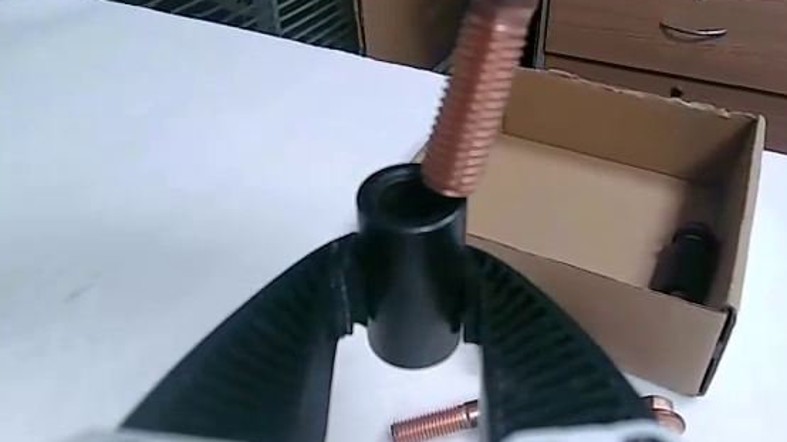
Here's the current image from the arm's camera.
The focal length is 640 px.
Planning a pinch grasp on the black sleeve at (408, 249): how wide is it (centimetres)? I'd put it at 1.9 centimeters.
At what distance from the camera does the black sleeve at (408, 249) appear (centimetres)? Somewhere near 11.3 centimeters.
Between the cardboard box at (590, 292) and the desk at (137, 137), what's closest to the camera? That's the cardboard box.
